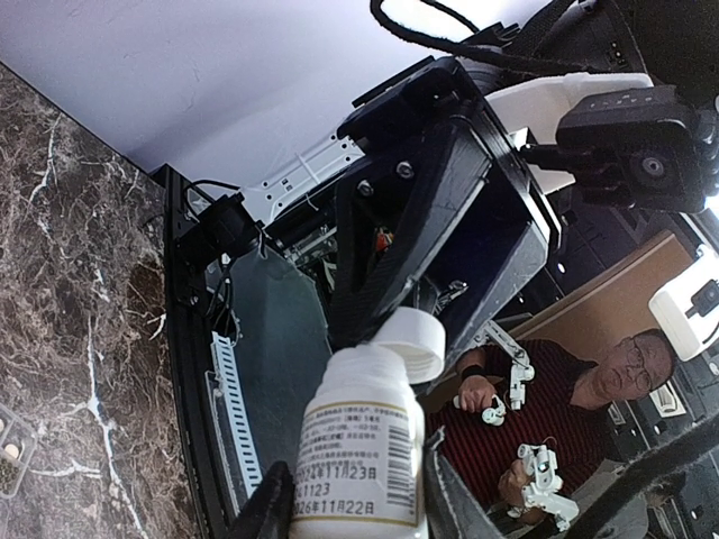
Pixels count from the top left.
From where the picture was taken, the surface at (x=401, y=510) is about 0.07 meters away.
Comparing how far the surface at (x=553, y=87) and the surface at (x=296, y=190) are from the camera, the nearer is the surface at (x=553, y=87).
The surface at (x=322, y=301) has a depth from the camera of 1.07 meters.
